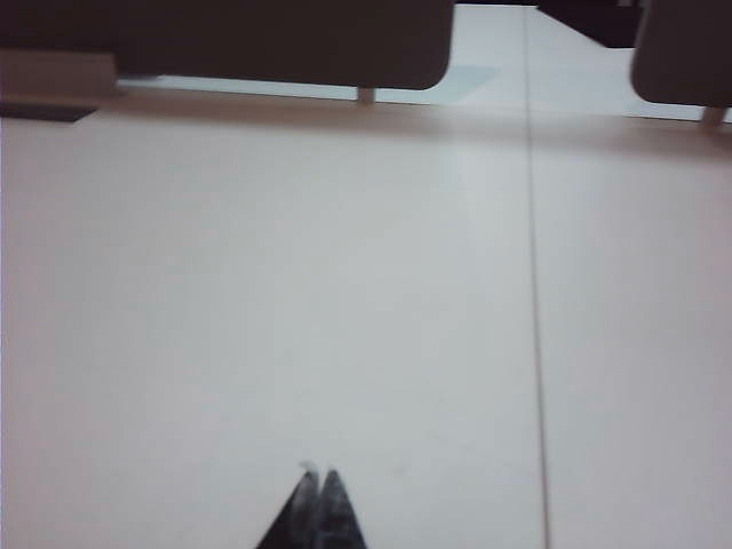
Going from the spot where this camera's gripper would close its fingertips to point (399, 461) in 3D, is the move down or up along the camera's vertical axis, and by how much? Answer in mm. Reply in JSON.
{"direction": "down", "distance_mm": 49}

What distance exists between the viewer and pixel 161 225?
417 millimetres

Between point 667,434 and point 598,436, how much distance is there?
0.107ft

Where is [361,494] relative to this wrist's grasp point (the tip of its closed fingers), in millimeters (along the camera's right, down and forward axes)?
(4, 59, 131)

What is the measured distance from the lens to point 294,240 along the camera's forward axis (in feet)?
1.302

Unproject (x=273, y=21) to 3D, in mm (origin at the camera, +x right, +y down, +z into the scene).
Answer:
(-115, -292, 607)

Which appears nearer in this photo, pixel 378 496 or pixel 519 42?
pixel 378 496

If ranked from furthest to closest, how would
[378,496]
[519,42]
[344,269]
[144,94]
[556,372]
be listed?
[519,42]
[144,94]
[344,269]
[556,372]
[378,496]

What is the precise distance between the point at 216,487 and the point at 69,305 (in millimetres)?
180

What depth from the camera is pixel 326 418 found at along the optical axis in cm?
26.1

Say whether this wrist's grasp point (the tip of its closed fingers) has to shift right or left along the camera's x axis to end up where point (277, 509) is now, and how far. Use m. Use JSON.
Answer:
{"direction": "left", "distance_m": 0.032}

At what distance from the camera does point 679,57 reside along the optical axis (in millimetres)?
549

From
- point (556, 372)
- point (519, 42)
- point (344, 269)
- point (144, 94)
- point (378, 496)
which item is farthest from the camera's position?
point (519, 42)

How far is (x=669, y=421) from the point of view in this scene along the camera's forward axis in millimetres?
255

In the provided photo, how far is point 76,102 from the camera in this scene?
0.671 meters

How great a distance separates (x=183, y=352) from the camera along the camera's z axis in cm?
30.0

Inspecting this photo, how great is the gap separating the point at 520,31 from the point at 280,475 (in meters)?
0.989

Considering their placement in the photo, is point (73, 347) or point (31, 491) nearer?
point (31, 491)

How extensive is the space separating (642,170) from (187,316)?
0.421 m

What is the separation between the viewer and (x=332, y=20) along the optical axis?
0.594 m

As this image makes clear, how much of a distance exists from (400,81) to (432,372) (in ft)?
1.451

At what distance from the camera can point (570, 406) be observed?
26.4cm

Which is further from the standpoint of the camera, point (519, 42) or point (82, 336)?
point (519, 42)

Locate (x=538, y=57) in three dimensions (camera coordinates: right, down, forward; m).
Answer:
(0.263, -0.342, 0.831)

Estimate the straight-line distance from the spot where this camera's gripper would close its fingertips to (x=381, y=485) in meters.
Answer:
0.147

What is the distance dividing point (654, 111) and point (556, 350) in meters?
0.463

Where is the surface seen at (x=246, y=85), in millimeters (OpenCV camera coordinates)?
(-170, -253, 702)
